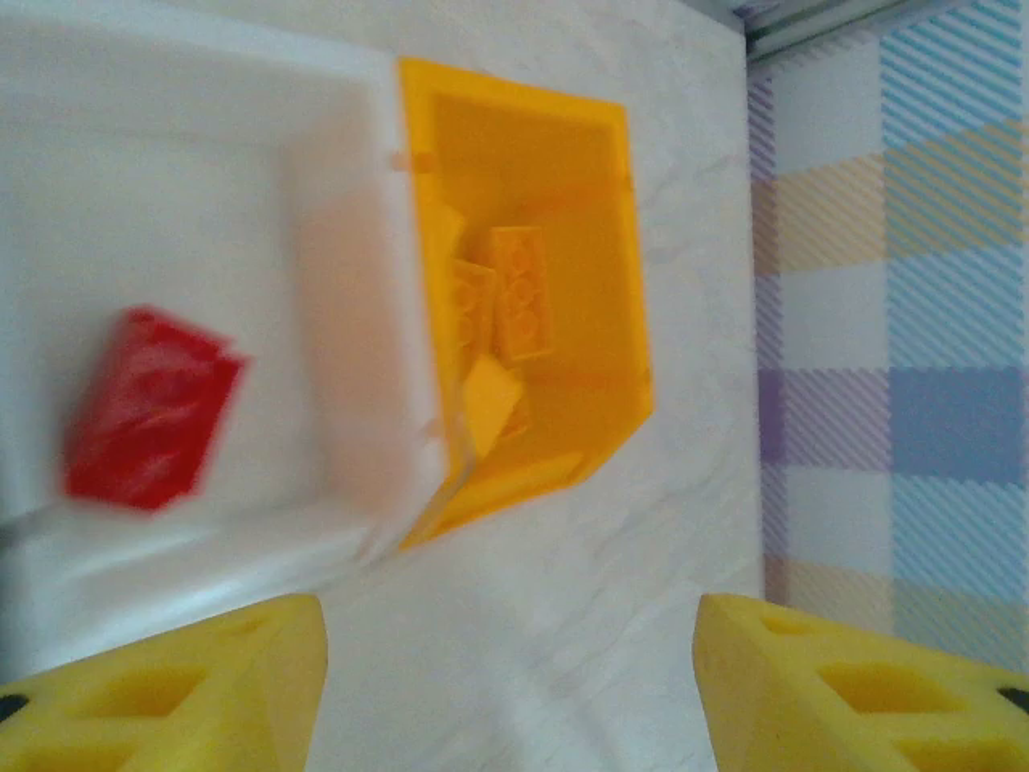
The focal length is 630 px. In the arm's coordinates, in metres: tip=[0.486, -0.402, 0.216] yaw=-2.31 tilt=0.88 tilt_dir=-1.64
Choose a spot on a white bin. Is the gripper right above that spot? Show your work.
White bin: pixel (193, 209)
Where the gripper would land: (161, 506)
Offset right in the picture: about 0.009 m
Offset up in the picture: about 0.110 m
Picture right, in the arm's axes = (cos(yaw), sin(yaw)) = (cos(-2.31), sin(-2.31)) = (-0.674, -0.739)
Picture up, in the arm's axes = (-sin(yaw), cos(yaw)) = (0.739, -0.674)
Move = offset right * picture right + offset up * picture up = 0.009 * (-0.674, -0.739) + 0.110 * (0.739, -0.674) = (0.075, -0.081) m
New position = tip + move = (0.486, -0.402) + (0.075, -0.081) = (0.561, -0.483) m
Length of the move = sqrt(0.075^2 + (-0.081)^2) = 0.110 m
Lined up (within 0.02 m)? 0.110 >= 0.02, so no
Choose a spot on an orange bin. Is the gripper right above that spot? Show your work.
Orange bin: pixel (589, 193)
Where the gripper would land: (161, 506)
Offset right in the picture: about 0.163 m
Offset up in the picture: about 0.133 m
Picture right, in the arm's axes = (cos(yaw), sin(yaw)) = (cos(-2.31), sin(-2.31)) = (-0.674, -0.739)
Picture up, in the arm's axes = (-sin(yaw), cos(yaw)) = (0.739, -0.674)
Move = offset right * picture right + offset up * picture up = 0.163 * (-0.674, -0.739) + 0.133 * (0.739, -0.674) = (-0.012, -0.210) m
New position = tip + move = (0.486, -0.402) + (-0.012, -0.210) = (0.474, -0.612) m
Length of the move = sqrt((-0.012)^2 + (-0.210)^2) = 0.210 m
Lined up (within 0.02 m)? 0.210 >= 0.02, so no
